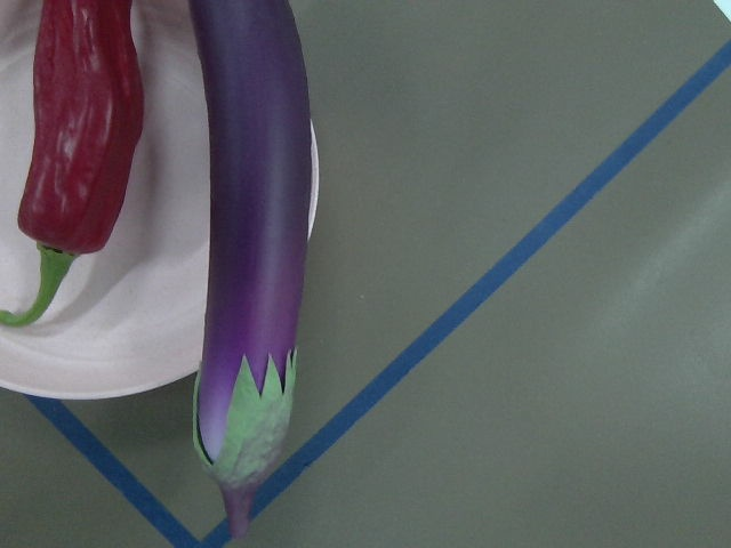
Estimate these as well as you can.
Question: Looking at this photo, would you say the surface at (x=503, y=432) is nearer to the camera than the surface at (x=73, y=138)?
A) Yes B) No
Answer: B) No

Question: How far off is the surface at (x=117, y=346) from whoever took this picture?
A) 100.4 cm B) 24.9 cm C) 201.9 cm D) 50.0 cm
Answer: B) 24.9 cm

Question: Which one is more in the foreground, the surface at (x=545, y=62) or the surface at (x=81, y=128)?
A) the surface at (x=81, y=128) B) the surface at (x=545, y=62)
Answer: A) the surface at (x=81, y=128)

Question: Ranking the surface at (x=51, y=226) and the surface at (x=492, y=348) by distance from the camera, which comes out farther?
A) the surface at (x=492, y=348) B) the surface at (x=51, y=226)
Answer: A) the surface at (x=492, y=348)

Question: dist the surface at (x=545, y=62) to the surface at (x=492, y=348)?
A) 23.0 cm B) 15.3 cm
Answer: B) 15.3 cm

